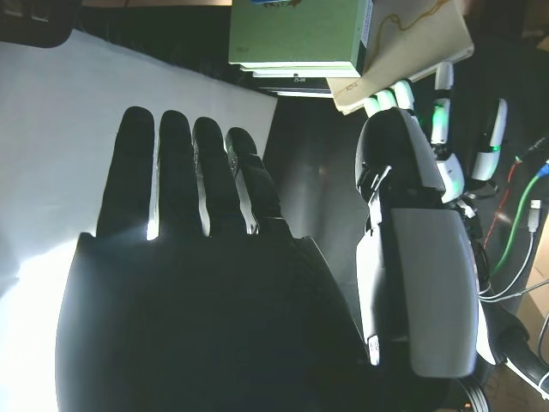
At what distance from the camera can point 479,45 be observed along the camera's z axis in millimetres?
855

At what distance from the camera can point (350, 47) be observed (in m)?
0.314
